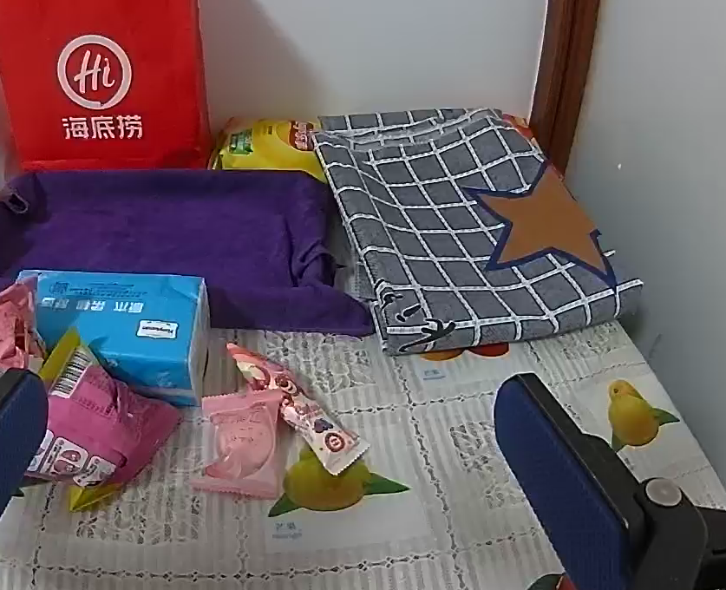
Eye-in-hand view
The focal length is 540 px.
**Question:** Is the distance from the camera to the point at column 455, row 300 smaller than the distance from the camera to the point at column 398, row 30? Answer in JSON.
**Answer:** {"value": true}

**Question:** The point at column 229, row 180 is how far from the point at column 455, row 300 in centimetres? Answer in JSON.
**Answer:** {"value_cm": 28.3}

**Question:** How much distance separates the camera from the point at column 503, row 307 in centimetres? Answer in JSON.
**Answer:** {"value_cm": 43.8}

**Question:** What's the depth of the point at column 122, row 132 in this frame in centimetres? Answer in JSON.
**Answer:** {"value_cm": 51.5}

**Question:** Find the distance between the point at column 503, row 307 and the point at column 445, row 150. (Unit: centimetres) Answer in JSON.
**Answer:** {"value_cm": 23.9}

